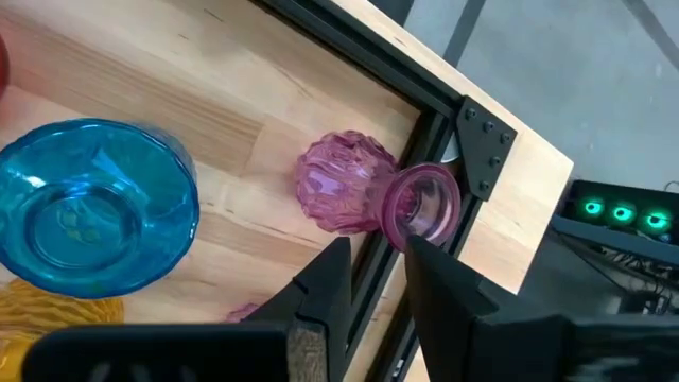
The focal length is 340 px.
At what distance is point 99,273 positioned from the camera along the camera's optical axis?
11.1 cm

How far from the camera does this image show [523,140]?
30.6 cm

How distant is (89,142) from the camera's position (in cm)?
11.1

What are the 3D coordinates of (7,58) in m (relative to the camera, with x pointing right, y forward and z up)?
(-0.160, 0.161, 0.063)

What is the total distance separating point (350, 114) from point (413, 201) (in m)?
0.108

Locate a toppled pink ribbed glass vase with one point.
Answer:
(345,191)

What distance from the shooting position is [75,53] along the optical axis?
17.1 cm

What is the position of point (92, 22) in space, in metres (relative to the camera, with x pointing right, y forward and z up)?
(-0.128, 0.171, 0.085)

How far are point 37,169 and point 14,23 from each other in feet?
0.360

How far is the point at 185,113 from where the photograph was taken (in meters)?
0.195

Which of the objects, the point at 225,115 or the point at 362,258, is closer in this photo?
the point at 225,115

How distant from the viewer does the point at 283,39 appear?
0.688 feet

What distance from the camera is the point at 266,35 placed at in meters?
0.205

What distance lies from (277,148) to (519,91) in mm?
1510

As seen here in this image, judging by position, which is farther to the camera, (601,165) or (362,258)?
(601,165)

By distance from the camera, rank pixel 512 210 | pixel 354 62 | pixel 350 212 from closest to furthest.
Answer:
pixel 350 212 → pixel 354 62 → pixel 512 210

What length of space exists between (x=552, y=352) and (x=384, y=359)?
0.260m

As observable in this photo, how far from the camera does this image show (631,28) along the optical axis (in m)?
1.676
